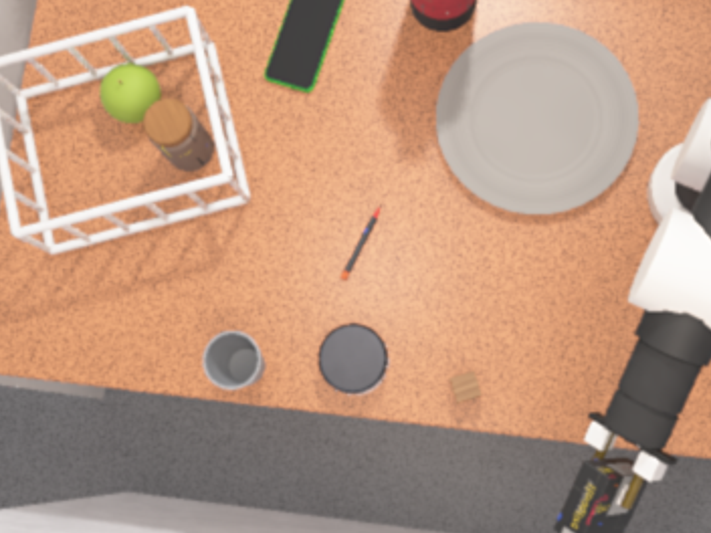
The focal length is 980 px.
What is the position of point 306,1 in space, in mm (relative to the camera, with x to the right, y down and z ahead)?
(-64, -346, 1286)

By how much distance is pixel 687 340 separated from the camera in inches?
33.11

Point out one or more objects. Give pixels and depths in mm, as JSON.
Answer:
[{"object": "box", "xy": [598, 503], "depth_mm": 871}, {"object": "phone", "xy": [303, 37], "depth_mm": 1277}, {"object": "plate", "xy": [538, 118], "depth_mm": 1232}, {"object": "can", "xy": [354, 358], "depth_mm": 1168}]

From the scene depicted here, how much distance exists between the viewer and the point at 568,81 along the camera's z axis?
1237 millimetres

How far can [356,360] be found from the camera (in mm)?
1167

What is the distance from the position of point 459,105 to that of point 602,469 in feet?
1.756

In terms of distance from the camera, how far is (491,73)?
1245 mm

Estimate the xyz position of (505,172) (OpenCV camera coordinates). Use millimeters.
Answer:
(189, -117, 1221)

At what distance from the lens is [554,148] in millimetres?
1223

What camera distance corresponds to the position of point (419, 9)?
123.1cm

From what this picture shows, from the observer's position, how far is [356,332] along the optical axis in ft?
3.849

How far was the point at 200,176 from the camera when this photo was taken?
1265mm
